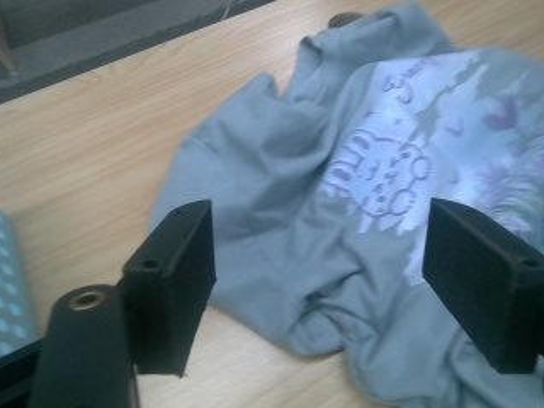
The estimated depth of the shirt at x=328, y=153 from the camera is 27 centimeters.
The picture puts the surface at x=325, y=51 at a depth of 32 centimeters.
Relative to the camera, the surface at x=262, y=101 sits at a depth of 27 centimeters.
